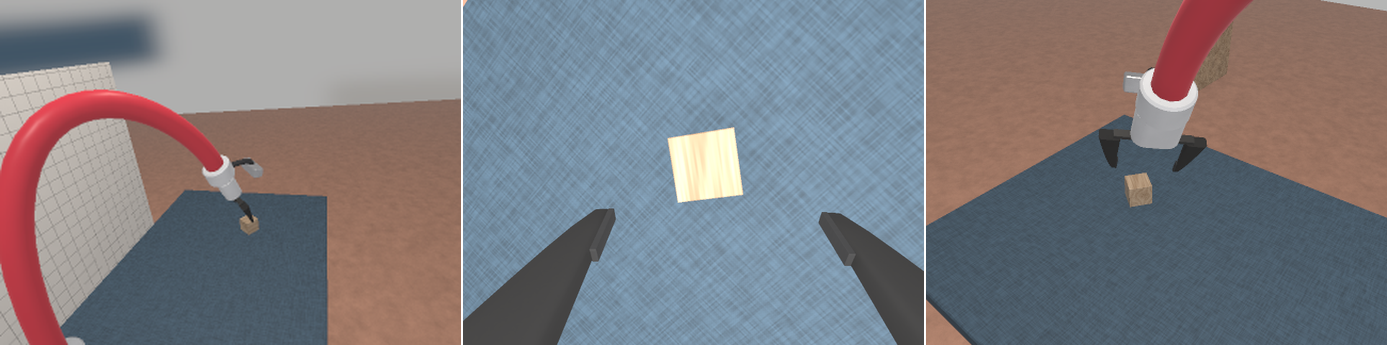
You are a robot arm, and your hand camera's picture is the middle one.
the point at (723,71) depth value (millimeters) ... 175
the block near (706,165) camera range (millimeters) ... 147
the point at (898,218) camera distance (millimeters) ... 170
